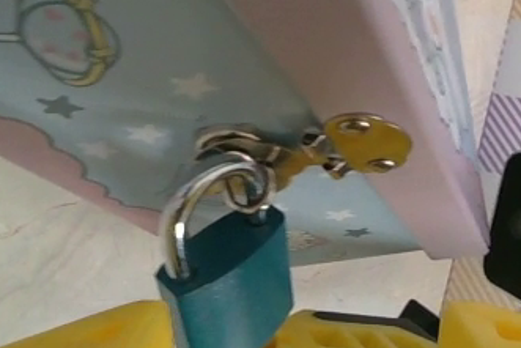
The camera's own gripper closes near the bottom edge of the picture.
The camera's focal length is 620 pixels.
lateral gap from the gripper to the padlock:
left 0.5 inches
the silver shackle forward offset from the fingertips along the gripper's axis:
1.0 inches
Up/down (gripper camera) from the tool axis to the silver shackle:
up
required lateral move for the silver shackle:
left
